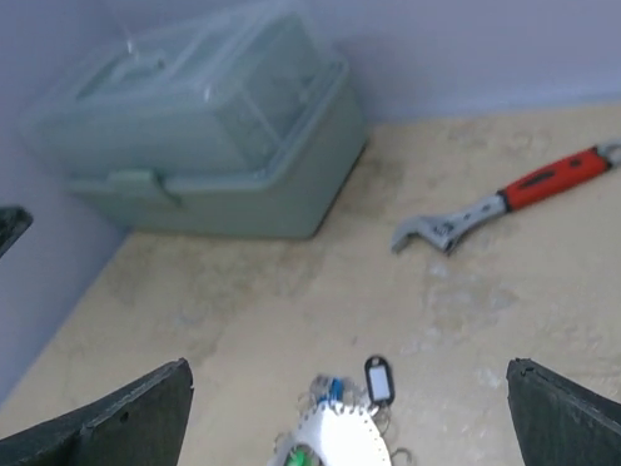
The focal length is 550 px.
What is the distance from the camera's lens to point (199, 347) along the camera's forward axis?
619 mm

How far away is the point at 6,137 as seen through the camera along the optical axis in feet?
2.52

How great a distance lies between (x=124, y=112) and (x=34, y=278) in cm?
32.0

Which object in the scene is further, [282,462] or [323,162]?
[323,162]

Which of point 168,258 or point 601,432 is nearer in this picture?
point 601,432

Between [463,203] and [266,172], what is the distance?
0.694ft

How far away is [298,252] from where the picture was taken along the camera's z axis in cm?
64.9

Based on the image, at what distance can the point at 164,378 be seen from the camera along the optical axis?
0.431ft

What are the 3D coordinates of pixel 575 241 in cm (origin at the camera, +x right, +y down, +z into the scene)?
(24.1, 0.7, 47.5)

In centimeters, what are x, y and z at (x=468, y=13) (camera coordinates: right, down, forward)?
(18.0, -24.8, 61.3)

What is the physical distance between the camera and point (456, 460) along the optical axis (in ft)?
1.30

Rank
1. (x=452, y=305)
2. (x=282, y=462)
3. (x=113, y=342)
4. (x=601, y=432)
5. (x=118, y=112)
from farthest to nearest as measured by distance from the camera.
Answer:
(x=113, y=342) → (x=118, y=112) → (x=452, y=305) → (x=282, y=462) → (x=601, y=432)

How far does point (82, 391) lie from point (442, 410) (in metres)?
0.45

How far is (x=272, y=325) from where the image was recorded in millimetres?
587

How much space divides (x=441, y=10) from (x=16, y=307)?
0.68 meters

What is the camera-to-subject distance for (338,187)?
0.68 meters

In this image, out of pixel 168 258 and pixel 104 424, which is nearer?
pixel 104 424

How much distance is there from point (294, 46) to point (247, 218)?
0.20 m

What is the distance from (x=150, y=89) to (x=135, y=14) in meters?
0.32

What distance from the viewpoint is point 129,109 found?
0.62 meters

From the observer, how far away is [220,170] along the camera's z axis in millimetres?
605

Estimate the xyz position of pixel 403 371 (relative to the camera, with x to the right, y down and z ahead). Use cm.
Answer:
(8.3, 12.3, 47.2)

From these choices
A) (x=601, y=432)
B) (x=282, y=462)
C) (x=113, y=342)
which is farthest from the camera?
(x=113, y=342)
